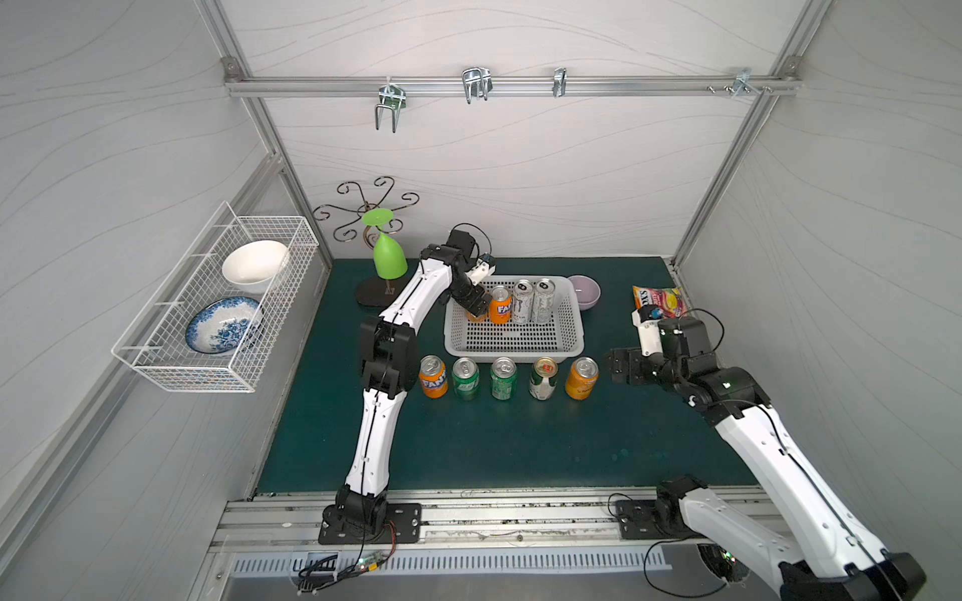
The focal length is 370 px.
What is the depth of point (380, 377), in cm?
62.5
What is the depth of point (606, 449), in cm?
85.0
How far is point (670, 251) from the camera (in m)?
1.27
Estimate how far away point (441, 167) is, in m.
1.01
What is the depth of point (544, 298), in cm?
97.4
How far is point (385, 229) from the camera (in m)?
0.84
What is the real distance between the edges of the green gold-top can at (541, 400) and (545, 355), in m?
0.12
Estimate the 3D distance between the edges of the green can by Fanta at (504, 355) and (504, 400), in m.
0.12
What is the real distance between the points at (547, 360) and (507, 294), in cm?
22.1
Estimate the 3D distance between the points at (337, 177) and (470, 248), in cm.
45.8
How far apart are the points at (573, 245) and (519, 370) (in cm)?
55.5
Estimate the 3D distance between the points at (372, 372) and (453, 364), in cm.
26.7
